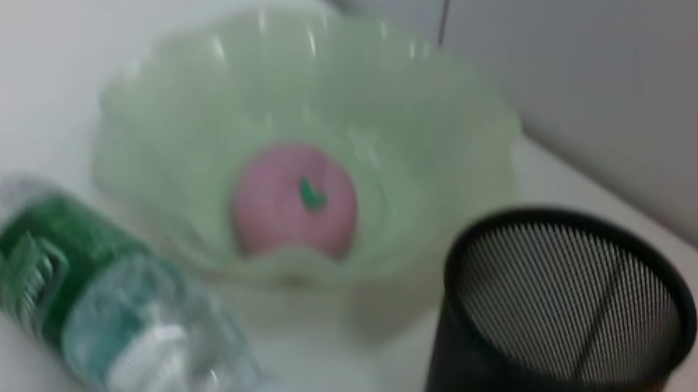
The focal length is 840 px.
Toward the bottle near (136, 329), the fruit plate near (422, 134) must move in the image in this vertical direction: down.
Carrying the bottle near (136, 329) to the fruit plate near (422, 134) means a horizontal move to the right in the frame.
